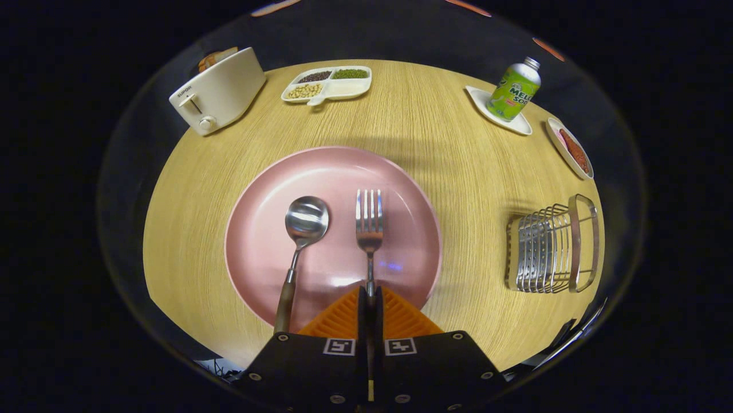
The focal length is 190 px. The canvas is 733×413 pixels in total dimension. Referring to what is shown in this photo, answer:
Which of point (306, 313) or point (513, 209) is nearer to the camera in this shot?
point (306, 313)

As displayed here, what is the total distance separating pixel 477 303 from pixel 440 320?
1.82 inches

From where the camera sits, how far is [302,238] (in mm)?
170

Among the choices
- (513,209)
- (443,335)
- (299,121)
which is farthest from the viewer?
(299,121)

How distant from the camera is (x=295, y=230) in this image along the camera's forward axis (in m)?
0.171

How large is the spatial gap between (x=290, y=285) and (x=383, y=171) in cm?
15.0

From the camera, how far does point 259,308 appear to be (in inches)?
5.41

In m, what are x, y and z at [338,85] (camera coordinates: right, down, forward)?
(-0.057, -0.254, 0.245)

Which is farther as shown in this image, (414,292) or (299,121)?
(299,121)

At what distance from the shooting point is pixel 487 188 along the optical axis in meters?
0.198

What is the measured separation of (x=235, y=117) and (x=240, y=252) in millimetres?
273

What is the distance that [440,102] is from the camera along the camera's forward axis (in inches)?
9.86

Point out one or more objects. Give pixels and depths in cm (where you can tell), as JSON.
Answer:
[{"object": "green bottle", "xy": [513, 90]}, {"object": "wire cutlery holder", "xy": [550, 249]}, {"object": "metal spoon", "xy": [306, 221], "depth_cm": 17.3}, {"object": "pink plate", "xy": [269, 189], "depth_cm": 17.9}, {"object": "cream toaster", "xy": [217, 94]}, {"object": "white divided dish", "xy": [329, 85], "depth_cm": 24.6}]

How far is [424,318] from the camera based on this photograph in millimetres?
91

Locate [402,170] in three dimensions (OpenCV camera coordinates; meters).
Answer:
(0.028, -0.047, 0.168)

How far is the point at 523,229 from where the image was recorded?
0.147m

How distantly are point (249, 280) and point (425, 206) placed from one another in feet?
0.632

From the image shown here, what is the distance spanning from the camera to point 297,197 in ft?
0.606
